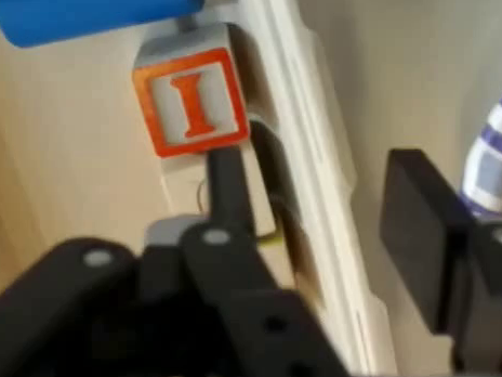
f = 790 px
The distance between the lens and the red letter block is 23.6 centimetres.
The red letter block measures 3.1 centimetres across.
